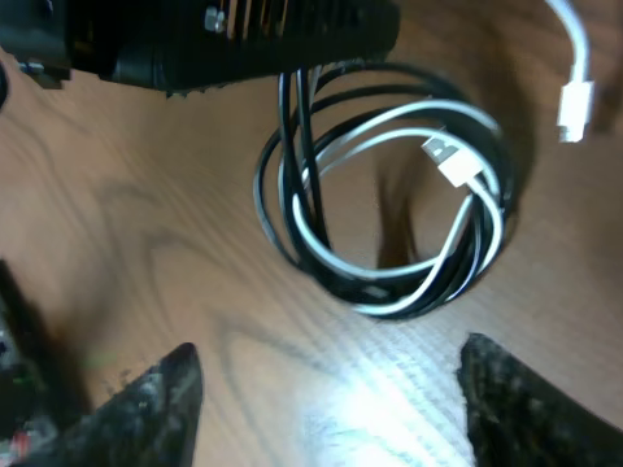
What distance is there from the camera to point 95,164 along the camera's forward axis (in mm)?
428

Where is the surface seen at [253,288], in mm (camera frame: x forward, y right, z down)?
(290, -39, 38)

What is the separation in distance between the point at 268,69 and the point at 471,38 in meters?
0.153

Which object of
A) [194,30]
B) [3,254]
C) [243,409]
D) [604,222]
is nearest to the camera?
[194,30]

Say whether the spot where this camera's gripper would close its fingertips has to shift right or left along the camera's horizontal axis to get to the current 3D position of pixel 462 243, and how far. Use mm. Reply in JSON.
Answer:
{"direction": "right", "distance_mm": 73}

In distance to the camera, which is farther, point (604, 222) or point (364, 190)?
point (364, 190)

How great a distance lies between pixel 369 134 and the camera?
25.4cm

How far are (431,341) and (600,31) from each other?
17.0 centimetres

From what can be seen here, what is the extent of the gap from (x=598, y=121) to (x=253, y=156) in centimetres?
21.0

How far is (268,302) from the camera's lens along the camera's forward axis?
0.923 feet

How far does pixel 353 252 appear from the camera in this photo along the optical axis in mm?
250

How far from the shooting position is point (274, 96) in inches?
11.84

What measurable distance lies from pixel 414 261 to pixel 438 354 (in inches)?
1.97

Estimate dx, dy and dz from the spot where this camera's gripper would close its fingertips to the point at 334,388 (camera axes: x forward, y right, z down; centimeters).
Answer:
(15.1, 1.1, 5.6)

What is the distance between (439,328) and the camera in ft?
0.711

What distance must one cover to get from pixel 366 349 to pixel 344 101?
153 mm

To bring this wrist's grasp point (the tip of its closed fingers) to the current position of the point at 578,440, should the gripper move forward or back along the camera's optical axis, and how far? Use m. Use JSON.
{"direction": "back", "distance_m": 0.038}

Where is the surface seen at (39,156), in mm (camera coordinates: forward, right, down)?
(501, -322, -91)

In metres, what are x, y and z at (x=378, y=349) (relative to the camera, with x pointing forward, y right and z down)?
(0.234, 0.037, 0.065)

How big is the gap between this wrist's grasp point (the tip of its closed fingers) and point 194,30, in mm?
95

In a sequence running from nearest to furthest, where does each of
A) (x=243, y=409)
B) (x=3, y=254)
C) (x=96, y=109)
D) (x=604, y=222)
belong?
(x=604, y=222)
(x=243, y=409)
(x=96, y=109)
(x=3, y=254)

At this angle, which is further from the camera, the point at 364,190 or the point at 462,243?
the point at 364,190

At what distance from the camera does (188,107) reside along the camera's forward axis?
0.355 meters

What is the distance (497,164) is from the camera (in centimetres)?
20.7

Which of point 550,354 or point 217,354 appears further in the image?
point 217,354

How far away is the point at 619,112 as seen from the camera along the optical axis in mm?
184

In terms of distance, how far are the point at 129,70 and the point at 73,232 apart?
0.382 meters
